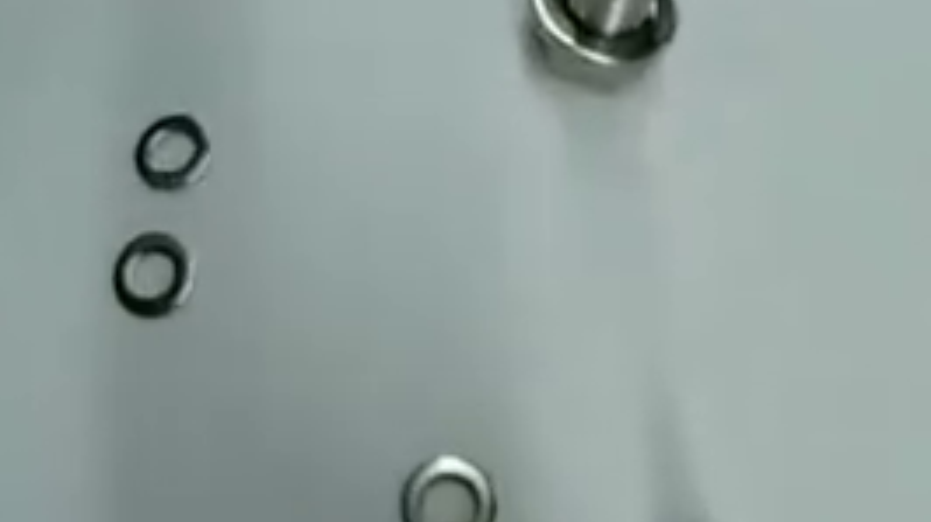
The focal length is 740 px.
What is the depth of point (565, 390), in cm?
14.9
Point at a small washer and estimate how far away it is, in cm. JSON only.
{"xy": [442, 471], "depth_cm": 14.4}
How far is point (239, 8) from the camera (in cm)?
17.8
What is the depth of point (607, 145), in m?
0.165
